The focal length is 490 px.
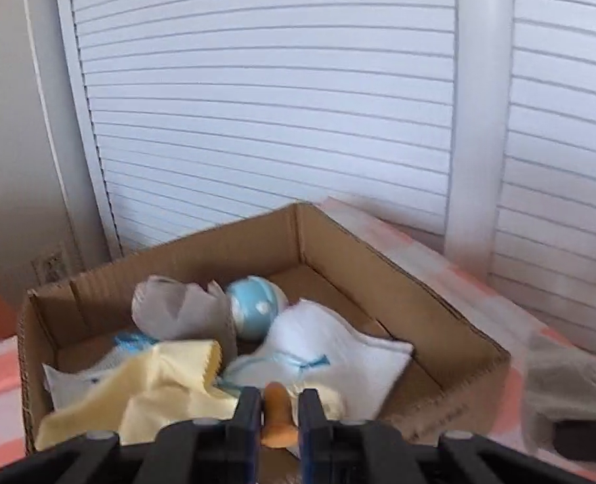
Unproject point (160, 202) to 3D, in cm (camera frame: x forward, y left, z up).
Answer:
(85.4, 24.5, 7.3)

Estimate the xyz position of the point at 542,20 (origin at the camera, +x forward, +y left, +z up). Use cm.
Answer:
(34.1, -20.3, 18.8)

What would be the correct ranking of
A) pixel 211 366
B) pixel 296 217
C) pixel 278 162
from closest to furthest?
pixel 211 366, pixel 296 217, pixel 278 162

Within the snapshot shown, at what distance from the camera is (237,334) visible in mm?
347

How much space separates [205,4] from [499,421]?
592 millimetres

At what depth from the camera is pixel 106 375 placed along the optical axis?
29.6cm

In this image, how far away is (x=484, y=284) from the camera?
0.435m

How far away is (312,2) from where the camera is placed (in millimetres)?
506

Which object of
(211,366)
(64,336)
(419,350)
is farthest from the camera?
(64,336)

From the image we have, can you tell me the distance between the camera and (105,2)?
710mm

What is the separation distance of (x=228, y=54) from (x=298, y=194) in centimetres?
21.1

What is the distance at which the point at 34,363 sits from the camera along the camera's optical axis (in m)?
0.288

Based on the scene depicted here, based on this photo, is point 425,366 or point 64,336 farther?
point 64,336

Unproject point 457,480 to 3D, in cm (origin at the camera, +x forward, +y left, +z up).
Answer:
(7.5, -2.8, -4.1)

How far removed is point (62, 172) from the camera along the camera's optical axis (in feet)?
3.019

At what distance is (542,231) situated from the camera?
422 millimetres

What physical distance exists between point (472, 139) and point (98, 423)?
15.04 inches

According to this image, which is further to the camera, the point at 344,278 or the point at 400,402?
the point at 344,278

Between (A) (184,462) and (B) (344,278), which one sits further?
(B) (344,278)

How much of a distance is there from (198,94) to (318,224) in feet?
1.205

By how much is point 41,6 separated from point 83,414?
840 mm

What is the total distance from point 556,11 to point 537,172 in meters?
0.147

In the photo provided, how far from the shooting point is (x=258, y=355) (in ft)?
1.072
